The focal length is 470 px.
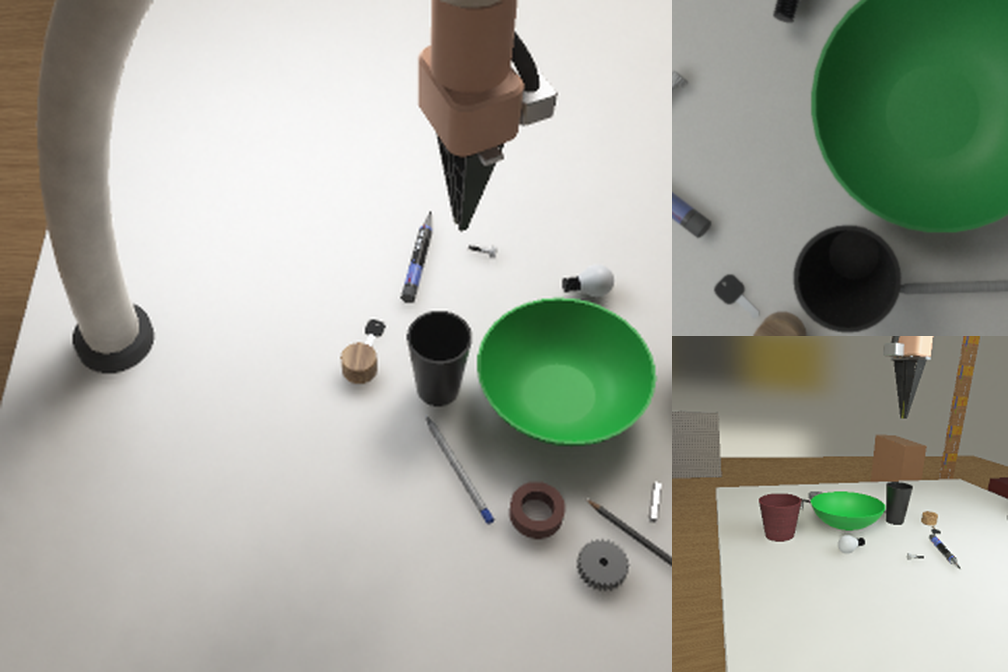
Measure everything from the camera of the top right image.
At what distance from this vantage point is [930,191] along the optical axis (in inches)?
14.19

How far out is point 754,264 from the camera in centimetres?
38.5

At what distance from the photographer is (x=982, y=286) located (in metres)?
0.362

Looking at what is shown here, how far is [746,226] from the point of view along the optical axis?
15.21 inches

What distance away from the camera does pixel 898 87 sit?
0.375 metres

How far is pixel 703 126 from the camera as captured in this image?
0.391 metres

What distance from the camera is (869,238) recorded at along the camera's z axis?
0.374m

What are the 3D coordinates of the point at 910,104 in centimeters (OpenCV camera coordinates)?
(5.6, -5.0, 37.4)

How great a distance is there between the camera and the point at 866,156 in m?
0.364

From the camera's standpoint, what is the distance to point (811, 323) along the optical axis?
1.248 feet
